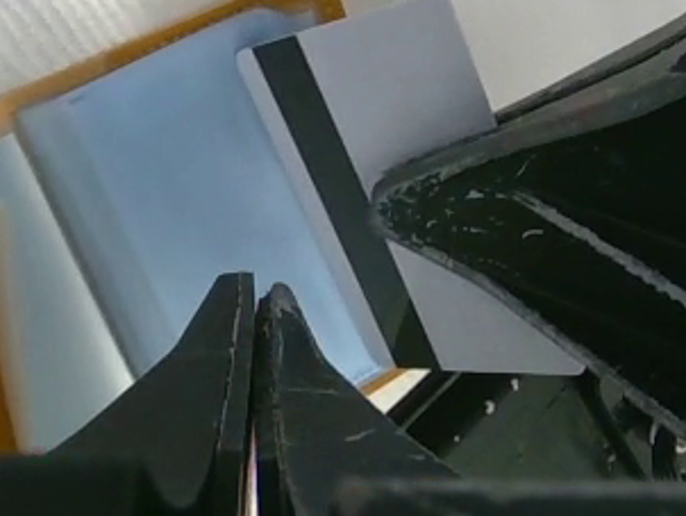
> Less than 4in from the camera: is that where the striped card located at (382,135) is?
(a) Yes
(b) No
(b)
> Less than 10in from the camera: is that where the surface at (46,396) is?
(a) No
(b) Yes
(b)
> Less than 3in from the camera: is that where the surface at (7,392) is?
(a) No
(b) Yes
(a)
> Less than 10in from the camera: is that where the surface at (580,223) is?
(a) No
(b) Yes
(b)
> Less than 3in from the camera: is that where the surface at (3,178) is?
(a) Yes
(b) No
(b)
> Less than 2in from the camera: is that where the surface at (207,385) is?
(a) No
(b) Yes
(a)
